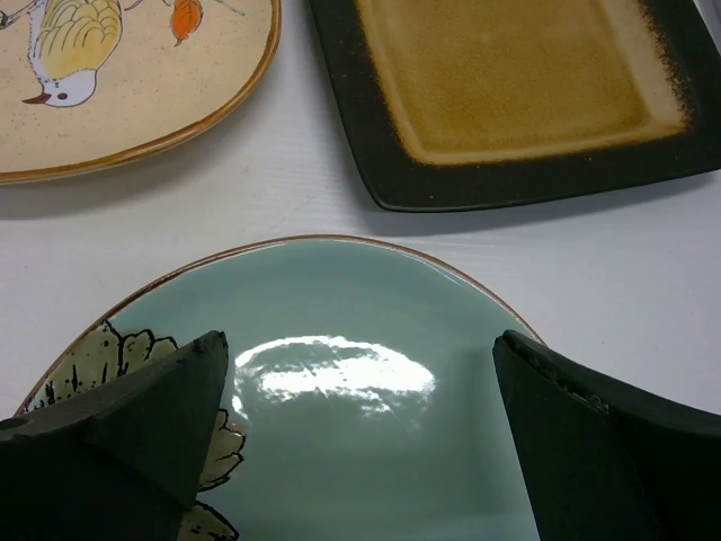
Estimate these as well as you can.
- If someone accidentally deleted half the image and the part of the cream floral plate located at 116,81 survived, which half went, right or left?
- Right.
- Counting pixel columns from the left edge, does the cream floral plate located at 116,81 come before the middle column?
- Yes.
